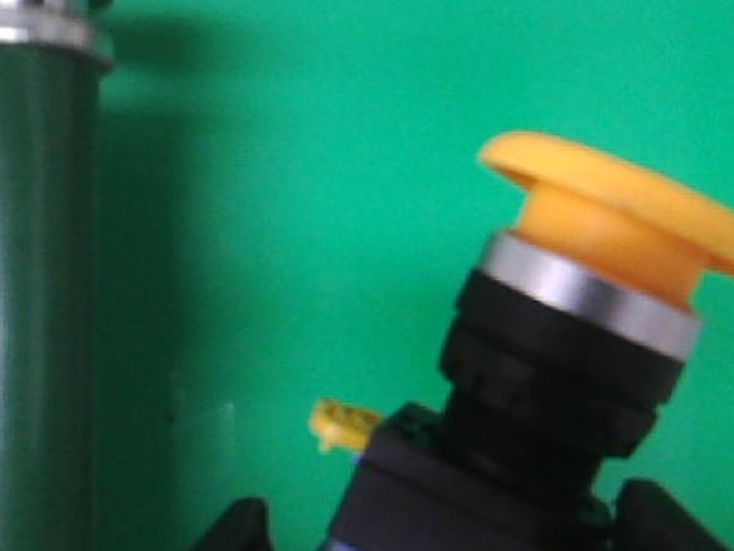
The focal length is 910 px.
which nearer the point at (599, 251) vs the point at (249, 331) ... the point at (599, 251)
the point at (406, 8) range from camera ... 236 millimetres
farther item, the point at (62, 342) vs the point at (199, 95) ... the point at (199, 95)
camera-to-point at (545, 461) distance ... 103 millimetres
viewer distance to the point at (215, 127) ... 224 millimetres
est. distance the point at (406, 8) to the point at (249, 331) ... 91 millimetres
